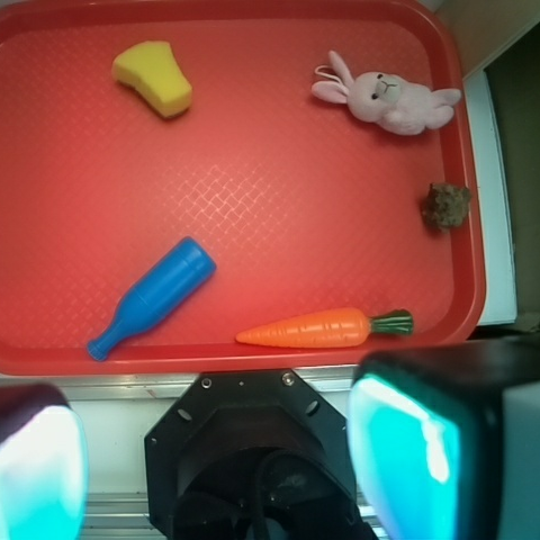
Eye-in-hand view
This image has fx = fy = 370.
Prompt: Using depth, how far is the blue plastic bottle near x=153, y=295 from the big red plastic tray near x=47, y=225 in cm? Answer in JSON.
Response: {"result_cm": 10.8}

Prompt: What's the actual width across the small rough brown-grey rock near x=448, y=205 in cm? Answer in JSON.
Response: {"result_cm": 3.5}

Prompt: how far between the pink plush bunny near x=389, y=100 and the small rough brown-grey rock near x=448, y=205
Answer in cm. Answer in JSON.
Response: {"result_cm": 9.1}

Prompt: Looking at this photo, what's the depth of the small rough brown-grey rock near x=448, y=205 in cm? Answer in JSON.
Response: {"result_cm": 26.8}

